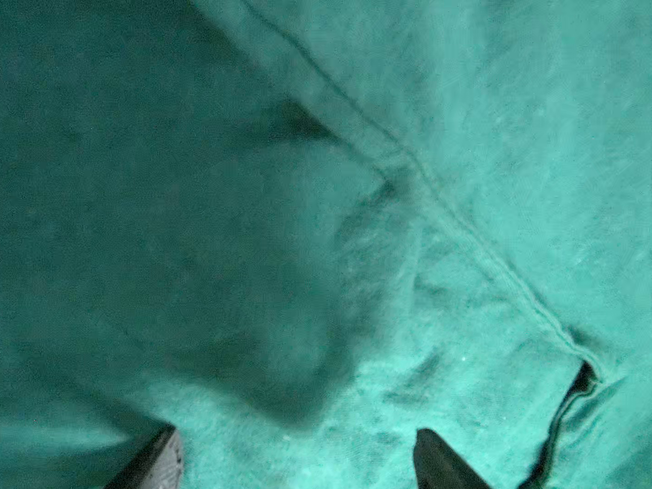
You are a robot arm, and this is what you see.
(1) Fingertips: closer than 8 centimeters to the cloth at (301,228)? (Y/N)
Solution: Y
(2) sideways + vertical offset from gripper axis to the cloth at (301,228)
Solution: right by 0.3 centimeters; up by 5.9 centimeters
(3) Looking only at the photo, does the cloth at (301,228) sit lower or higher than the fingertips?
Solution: higher
